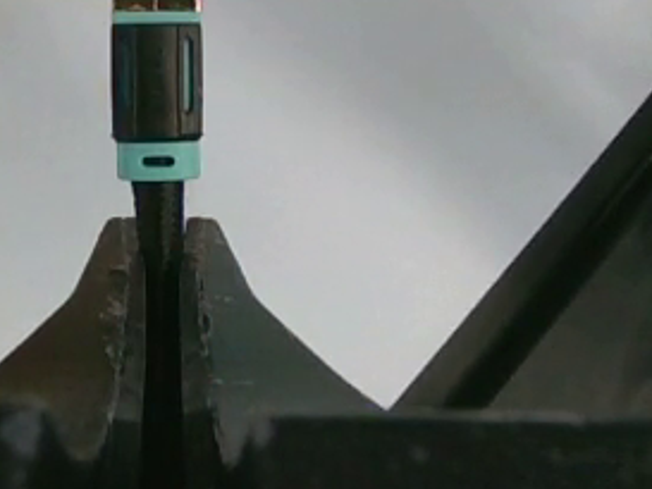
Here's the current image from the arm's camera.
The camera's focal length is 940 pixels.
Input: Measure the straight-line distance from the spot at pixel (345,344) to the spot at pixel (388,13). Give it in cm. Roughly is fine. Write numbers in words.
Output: Fifteen centimetres
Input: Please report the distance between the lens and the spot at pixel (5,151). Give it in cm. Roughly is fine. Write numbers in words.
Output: Thirty-eight centimetres
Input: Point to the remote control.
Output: Not in the image
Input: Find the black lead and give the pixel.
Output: (161,335)
